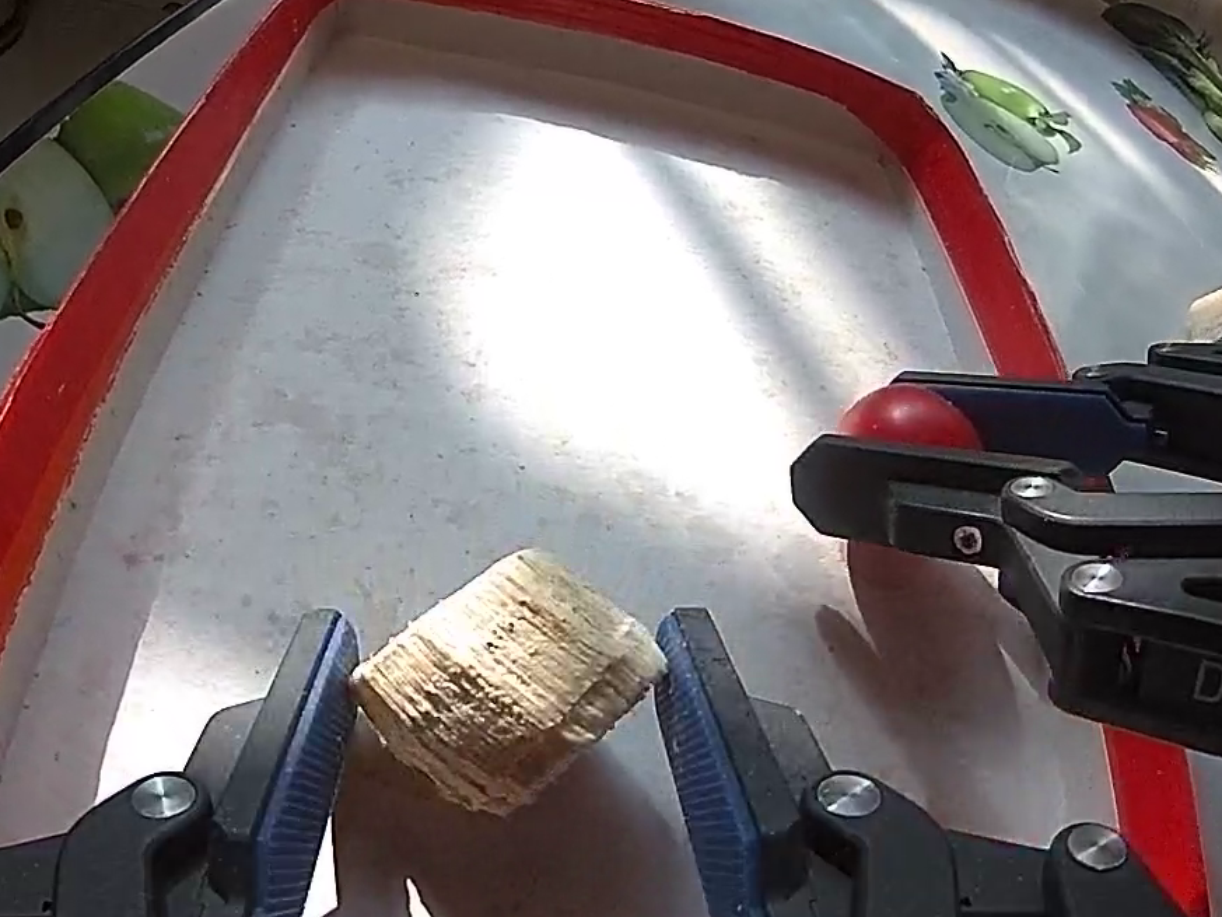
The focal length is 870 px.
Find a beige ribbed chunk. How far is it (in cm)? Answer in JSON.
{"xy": [487, 693], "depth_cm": 10.4}
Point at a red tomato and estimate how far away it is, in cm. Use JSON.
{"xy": [907, 416], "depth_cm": 14.9}
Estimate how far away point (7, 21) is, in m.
1.575
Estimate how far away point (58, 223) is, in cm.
18.5
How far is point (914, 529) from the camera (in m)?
0.126
